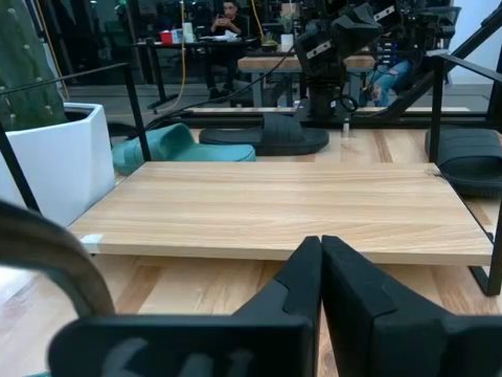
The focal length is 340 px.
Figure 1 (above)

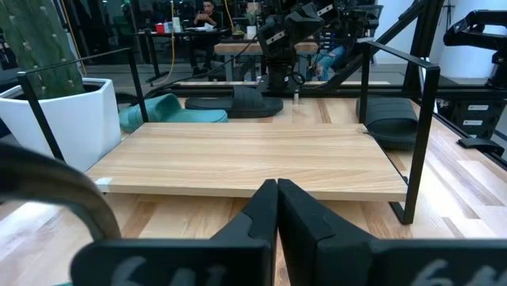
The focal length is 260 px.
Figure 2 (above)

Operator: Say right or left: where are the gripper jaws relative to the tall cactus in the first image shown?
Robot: Right
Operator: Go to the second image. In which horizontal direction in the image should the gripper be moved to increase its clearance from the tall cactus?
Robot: Right
